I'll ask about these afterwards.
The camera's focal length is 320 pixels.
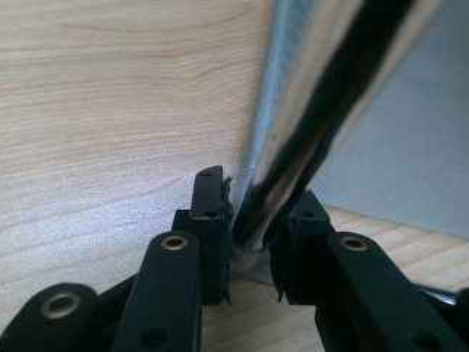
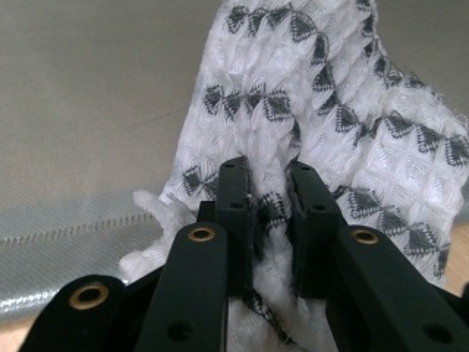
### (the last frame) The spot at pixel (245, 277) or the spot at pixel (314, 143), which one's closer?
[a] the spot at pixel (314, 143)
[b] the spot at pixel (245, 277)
[b] the spot at pixel (245, 277)

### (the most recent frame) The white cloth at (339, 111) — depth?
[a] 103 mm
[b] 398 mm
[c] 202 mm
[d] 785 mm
[a] 103 mm

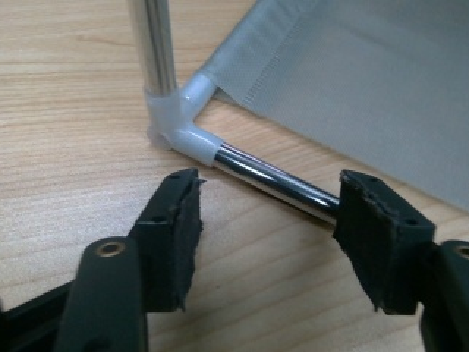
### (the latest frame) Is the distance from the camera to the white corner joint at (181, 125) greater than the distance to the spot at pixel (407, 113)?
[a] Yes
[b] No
[b] No

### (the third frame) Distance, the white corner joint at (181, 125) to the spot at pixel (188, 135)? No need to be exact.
5 mm

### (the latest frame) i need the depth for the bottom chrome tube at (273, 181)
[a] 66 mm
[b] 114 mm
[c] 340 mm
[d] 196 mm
[b] 114 mm

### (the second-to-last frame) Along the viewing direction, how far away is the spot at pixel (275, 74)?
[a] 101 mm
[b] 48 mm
[a] 101 mm

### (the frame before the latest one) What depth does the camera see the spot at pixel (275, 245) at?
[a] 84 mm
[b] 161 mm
[a] 84 mm

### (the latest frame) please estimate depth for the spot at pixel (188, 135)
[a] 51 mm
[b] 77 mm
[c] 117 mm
[c] 117 mm

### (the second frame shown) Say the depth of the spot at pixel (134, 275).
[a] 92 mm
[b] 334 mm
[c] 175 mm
[a] 92 mm

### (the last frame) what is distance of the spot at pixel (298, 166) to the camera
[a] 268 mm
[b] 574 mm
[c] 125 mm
[c] 125 mm

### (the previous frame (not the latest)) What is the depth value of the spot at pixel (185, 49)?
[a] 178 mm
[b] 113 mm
[a] 178 mm

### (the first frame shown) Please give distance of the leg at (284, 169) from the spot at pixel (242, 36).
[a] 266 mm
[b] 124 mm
[b] 124 mm

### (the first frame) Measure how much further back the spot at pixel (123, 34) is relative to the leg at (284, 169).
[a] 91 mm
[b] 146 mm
[a] 91 mm

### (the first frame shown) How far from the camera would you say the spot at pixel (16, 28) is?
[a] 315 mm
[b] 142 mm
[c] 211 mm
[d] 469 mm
[b] 142 mm

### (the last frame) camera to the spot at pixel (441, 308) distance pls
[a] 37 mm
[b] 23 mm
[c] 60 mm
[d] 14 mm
[c] 60 mm

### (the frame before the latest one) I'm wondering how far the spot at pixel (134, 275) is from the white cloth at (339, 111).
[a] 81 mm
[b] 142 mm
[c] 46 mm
[a] 81 mm

